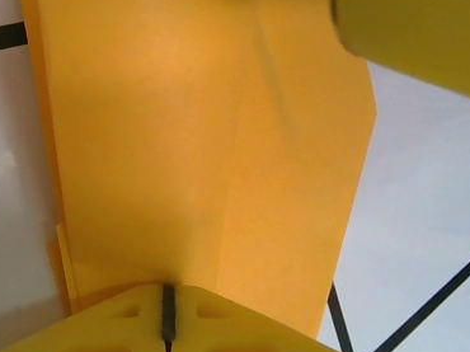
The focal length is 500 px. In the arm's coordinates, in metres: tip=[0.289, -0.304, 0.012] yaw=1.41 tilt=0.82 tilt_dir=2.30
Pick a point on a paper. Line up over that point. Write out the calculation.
Paper: at (189, 75)
Where the gripper would land: (155, 307)
Error right in the image ≈ -0.005 m (as if seen from straight overhead; perspective puts the point's pixel right of the landing spot)
Error up in the image ≈ 0.041 m
Image right, in the arm's axes = (cos(yaw), sin(yaw)) = (cos(1.41), sin(1.41)) = (0.160, 0.987)
Image up, in the arm's axes = (-sin(yaw), cos(yaw)) = (-0.987, 0.160)
Move = error right · image right + error up · image up = -0.005 · (0.160, 0.987) + 0.041 · (-0.987, 0.160) = (-0.041, 0.002) m
New position = tip + move = (0.289, -0.304) + (-0.041, 0.002) = (0.248, -0.302) m
Length of the move = √((-0.041)² + 0.002²) = 0.041 m
Lined up before the move (within 0.02 m)? 0.041 ≥ 0.02, so no
